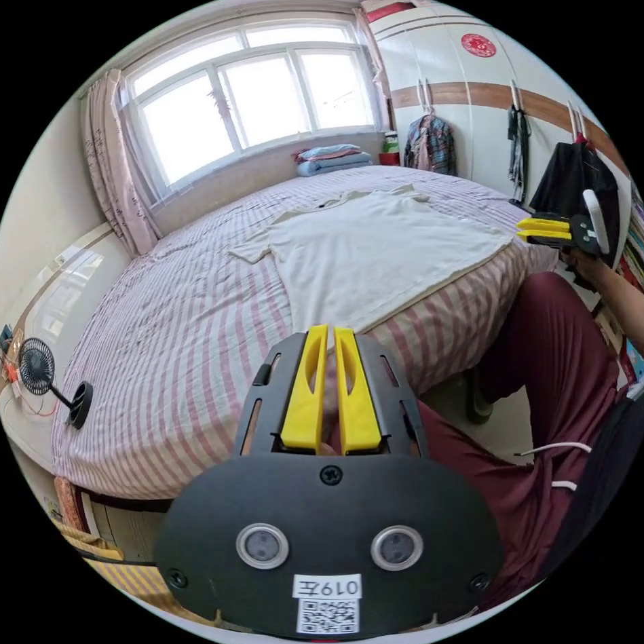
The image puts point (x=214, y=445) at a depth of 20 centimetres.
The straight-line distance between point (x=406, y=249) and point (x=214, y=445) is 46 centimetres.
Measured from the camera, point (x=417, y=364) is 26 centimetres away.
